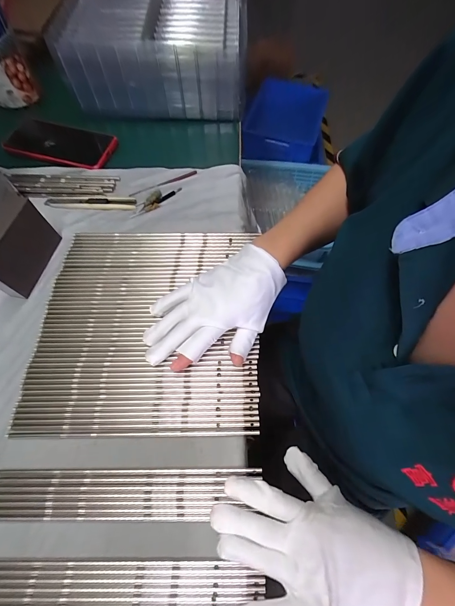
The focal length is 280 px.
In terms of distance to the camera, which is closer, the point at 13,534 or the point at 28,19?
the point at 13,534

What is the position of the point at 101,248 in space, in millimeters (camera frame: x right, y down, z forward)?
(-166, -68, 389)

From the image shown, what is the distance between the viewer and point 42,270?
0.371m

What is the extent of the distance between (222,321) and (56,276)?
225mm

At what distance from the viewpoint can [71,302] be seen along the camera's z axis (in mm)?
353

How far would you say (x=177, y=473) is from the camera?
263 mm

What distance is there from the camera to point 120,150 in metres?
0.523

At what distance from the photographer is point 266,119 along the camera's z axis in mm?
1214

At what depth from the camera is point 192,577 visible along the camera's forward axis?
0.736 feet

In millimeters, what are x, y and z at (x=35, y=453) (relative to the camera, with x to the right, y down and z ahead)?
(-190, 151, 274)

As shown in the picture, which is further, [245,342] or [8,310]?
[8,310]

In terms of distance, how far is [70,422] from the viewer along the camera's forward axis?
11.31 inches

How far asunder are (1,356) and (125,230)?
0.695 feet

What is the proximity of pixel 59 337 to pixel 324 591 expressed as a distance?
35.0 cm

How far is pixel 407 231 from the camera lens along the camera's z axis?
177mm

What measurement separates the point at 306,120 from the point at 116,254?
1.233m

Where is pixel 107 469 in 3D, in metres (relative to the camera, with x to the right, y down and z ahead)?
(-0.117, 0.164, 0.267)

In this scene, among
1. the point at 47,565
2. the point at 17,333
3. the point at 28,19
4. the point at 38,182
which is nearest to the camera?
the point at 47,565

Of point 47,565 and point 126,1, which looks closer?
point 47,565

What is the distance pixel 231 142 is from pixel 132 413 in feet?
1.515

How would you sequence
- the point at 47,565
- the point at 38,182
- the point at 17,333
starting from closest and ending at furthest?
the point at 47,565 < the point at 17,333 < the point at 38,182

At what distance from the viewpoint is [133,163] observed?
21.59 inches

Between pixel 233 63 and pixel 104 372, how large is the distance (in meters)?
0.474
